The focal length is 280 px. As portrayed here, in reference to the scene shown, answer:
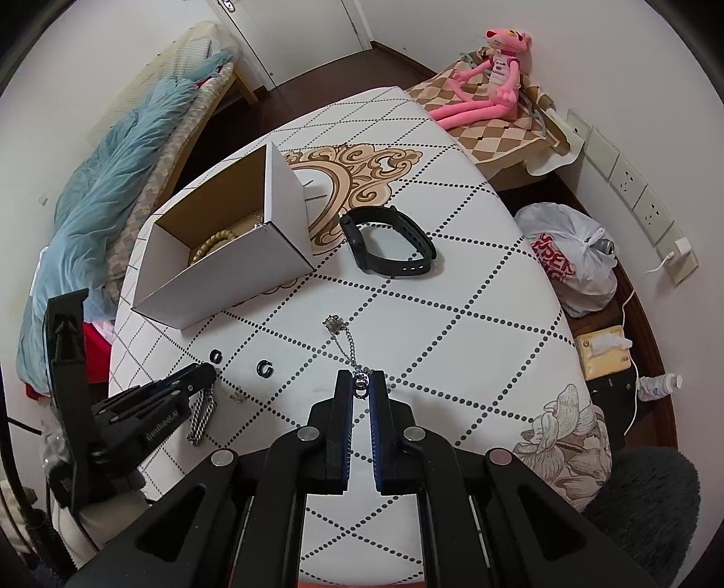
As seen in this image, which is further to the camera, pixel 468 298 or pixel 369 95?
pixel 369 95

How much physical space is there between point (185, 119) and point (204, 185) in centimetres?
102.1

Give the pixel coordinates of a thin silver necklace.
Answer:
(346, 344)

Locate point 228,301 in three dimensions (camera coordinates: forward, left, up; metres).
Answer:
(0.243, 0.123, 0.006)

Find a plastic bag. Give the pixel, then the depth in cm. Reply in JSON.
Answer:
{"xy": [570, 258], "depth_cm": 40.6}

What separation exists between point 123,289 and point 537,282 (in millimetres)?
596

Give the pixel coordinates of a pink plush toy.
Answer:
(484,86)

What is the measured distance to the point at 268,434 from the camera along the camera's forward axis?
0.19 m

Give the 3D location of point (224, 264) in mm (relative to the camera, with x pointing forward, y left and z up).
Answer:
(197, 105, 34)

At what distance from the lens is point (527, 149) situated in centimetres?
47.4

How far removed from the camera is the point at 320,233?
25.2cm

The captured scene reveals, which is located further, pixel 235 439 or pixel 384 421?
pixel 235 439

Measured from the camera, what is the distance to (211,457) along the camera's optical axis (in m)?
0.06

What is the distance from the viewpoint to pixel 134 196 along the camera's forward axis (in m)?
0.54

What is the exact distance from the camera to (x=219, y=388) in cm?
22.5

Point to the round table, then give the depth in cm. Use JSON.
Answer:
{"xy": [475, 317], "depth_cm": 17.9}

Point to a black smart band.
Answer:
(389, 247)

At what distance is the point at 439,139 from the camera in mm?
253

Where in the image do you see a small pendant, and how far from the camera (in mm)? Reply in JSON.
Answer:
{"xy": [334, 322], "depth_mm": 212}

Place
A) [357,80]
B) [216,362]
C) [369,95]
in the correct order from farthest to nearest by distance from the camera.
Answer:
[357,80] → [369,95] → [216,362]

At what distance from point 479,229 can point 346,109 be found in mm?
293

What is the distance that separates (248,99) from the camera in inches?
65.35

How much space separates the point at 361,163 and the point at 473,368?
0.769 feet
